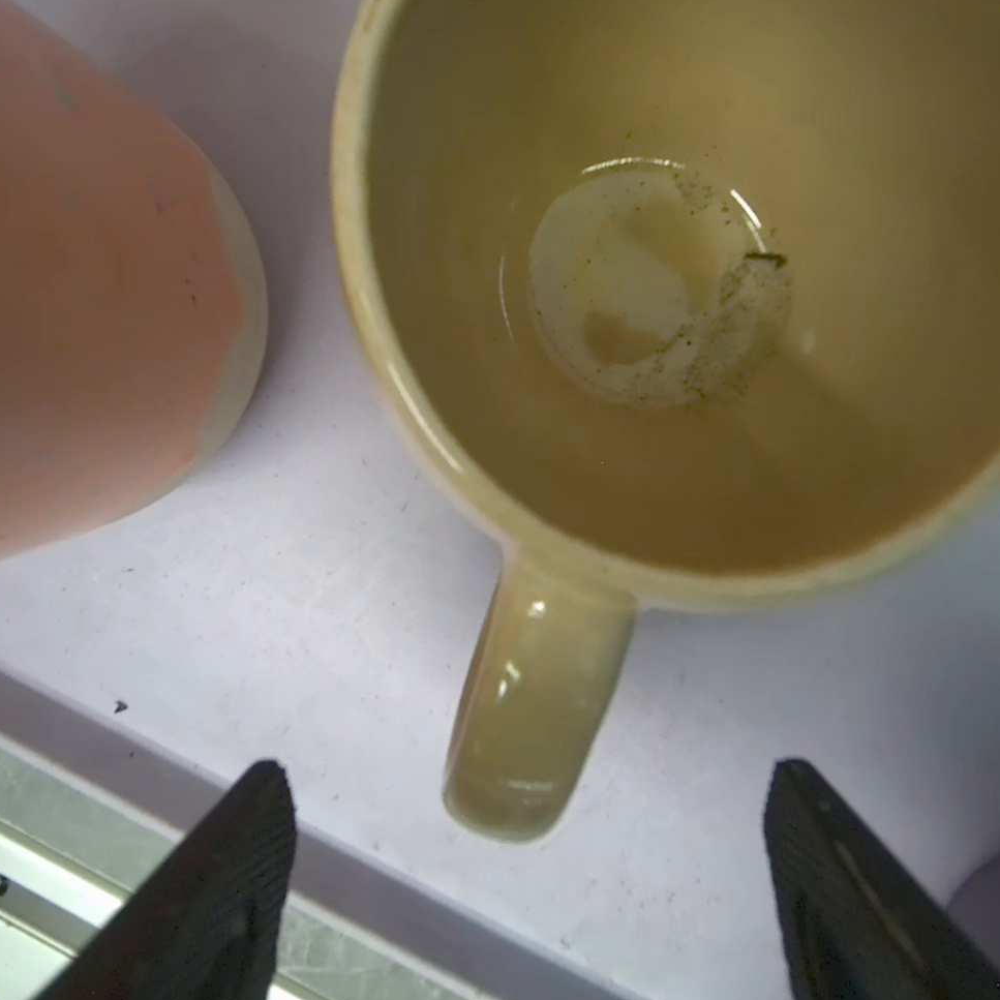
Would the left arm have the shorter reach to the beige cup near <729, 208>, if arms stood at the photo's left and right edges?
no
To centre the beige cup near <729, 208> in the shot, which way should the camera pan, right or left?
right
